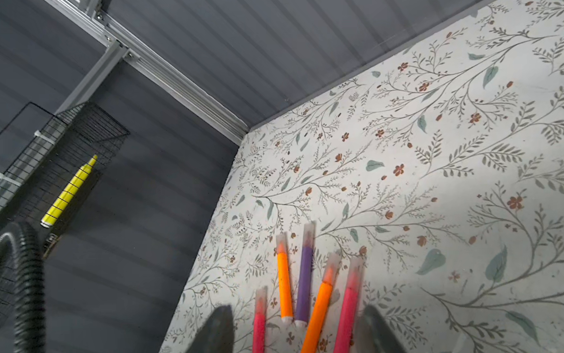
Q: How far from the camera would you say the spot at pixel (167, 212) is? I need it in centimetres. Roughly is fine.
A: 77 centimetres, roughly.
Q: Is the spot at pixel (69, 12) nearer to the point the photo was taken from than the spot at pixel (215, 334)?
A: nope
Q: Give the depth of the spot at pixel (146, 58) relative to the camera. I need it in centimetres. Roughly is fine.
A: Somewhere near 78 centimetres.
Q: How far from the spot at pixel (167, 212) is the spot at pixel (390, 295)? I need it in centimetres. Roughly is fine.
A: 58 centimetres
